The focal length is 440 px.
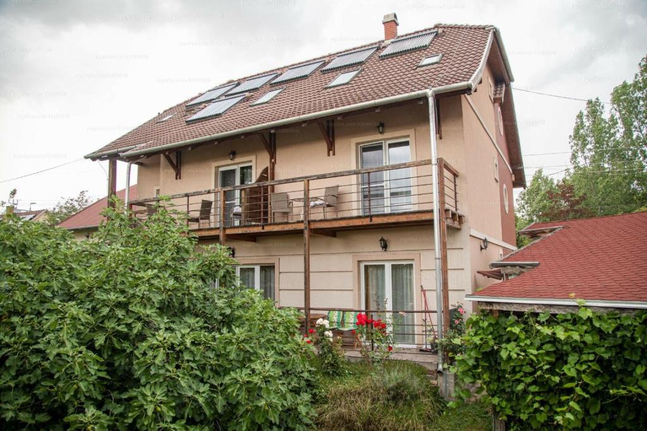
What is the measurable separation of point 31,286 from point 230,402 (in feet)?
6.53

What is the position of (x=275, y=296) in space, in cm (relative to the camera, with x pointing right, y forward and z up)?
(-108, 1005, -184)

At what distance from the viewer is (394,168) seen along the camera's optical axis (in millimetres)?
7672

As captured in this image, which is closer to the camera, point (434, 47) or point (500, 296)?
point (500, 296)

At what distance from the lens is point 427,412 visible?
223 inches

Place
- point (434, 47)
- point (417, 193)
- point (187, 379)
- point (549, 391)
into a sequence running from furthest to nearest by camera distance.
point (434, 47) > point (417, 193) > point (549, 391) > point (187, 379)

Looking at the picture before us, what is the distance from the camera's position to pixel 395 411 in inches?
223

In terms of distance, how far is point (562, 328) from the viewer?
4.39m

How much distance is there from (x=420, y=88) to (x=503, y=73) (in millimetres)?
5498

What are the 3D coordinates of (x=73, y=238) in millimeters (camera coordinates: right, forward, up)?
(-2903, 5168, -272)

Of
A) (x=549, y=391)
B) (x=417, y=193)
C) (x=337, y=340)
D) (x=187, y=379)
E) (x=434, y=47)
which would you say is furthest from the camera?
(x=434, y=47)

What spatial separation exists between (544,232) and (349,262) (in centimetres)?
453

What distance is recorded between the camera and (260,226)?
910 cm

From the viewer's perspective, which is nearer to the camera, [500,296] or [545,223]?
[500,296]

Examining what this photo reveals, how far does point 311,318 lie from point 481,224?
411cm

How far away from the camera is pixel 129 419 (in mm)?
3340

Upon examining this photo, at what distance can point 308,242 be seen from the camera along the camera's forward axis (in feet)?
27.2

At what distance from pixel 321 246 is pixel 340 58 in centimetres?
595

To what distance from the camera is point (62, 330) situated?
339 centimetres

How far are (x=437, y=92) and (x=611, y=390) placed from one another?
519 centimetres

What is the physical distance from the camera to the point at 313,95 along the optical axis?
10.2m

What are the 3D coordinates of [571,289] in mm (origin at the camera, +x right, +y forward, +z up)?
(2689, 4824, -802)

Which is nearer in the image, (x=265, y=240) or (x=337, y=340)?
(x=337, y=340)
